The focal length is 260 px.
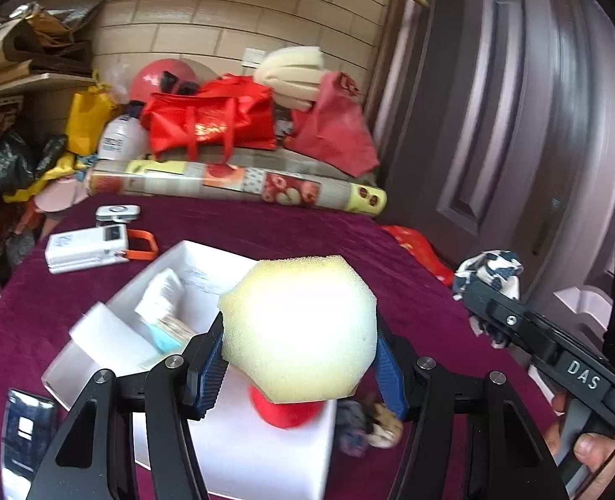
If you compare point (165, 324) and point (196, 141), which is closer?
point (165, 324)

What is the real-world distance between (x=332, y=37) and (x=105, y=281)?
120.9cm

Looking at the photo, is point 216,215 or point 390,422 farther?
point 216,215

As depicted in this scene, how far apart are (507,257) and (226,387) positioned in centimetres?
26.5

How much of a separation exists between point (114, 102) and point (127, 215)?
0.538m

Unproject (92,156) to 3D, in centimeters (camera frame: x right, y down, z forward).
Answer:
(-71.9, -31.6, 60.3)

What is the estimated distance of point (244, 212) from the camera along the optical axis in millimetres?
609

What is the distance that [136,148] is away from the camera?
63.9 cm

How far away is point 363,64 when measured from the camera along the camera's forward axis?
95.5 centimetres

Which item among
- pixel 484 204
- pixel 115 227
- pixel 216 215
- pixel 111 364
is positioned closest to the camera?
pixel 111 364

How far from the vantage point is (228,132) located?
62.8 cm

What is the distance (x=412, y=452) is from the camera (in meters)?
0.044

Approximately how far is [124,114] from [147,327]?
790 millimetres

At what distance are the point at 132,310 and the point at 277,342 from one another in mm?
263

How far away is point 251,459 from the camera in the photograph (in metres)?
0.165

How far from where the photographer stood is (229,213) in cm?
58.2

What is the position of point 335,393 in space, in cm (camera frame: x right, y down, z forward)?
(1.2, 5.8, 9.3)

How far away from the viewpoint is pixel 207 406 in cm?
6.7

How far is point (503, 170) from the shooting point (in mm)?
609

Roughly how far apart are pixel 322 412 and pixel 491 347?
14.40 inches

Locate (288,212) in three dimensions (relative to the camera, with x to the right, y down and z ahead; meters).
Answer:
(-0.049, -0.097, 0.671)

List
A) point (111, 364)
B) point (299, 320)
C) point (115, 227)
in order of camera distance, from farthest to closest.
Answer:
point (115, 227) > point (111, 364) > point (299, 320)

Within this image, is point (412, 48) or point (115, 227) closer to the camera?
point (115, 227)
